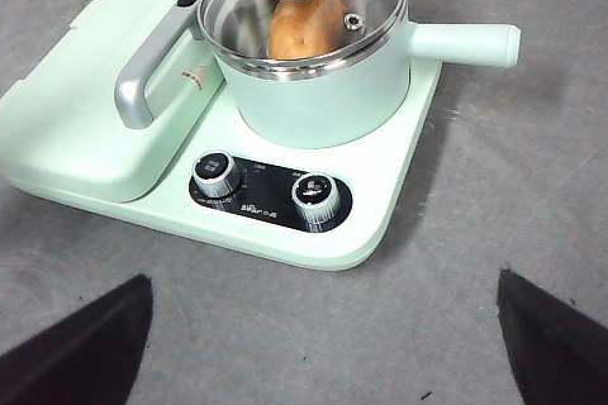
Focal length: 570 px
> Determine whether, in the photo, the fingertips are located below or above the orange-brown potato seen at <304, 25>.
below
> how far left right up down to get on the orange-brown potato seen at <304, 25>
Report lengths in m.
left 0.015 m, up 0.008 m
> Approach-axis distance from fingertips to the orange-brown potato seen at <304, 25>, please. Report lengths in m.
0.328 m
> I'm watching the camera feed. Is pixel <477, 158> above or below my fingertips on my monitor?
above
